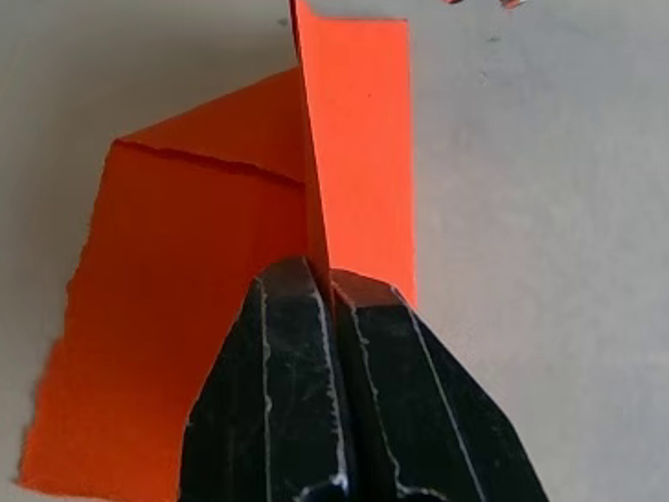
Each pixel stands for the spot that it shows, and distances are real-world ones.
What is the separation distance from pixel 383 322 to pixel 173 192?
8.6 centimetres

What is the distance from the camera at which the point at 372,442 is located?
6.4 centimetres

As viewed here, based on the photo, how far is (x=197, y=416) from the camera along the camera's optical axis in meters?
0.068

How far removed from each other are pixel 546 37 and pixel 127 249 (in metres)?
0.155

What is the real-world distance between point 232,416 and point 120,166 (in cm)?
10.0

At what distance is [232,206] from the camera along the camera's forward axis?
0.152 m

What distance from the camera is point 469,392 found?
0.071 meters

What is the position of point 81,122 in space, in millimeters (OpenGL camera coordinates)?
(-57, 29, -156)

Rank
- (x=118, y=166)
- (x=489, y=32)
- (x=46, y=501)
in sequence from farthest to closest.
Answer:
(x=489, y=32) > (x=118, y=166) > (x=46, y=501)

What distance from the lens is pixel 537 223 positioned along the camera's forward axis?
0.188 meters

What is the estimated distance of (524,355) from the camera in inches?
6.51

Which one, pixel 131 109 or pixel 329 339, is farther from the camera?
pixel 131 109

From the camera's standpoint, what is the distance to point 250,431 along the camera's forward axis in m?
0.063

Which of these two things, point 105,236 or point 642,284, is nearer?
point 105,236

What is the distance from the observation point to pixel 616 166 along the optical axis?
0.209 m

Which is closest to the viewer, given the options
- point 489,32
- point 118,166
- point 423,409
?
point 423,409

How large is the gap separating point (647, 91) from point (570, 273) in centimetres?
8.5

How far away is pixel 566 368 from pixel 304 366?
113mm

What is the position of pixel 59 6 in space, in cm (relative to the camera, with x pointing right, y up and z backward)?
(-6.9, 6.2, -17.2)

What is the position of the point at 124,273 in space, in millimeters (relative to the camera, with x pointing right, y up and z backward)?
(-42, -4, -140)

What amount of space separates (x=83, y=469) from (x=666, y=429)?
12.4 cm

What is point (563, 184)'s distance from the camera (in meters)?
0.199

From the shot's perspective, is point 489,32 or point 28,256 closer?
point 28,256
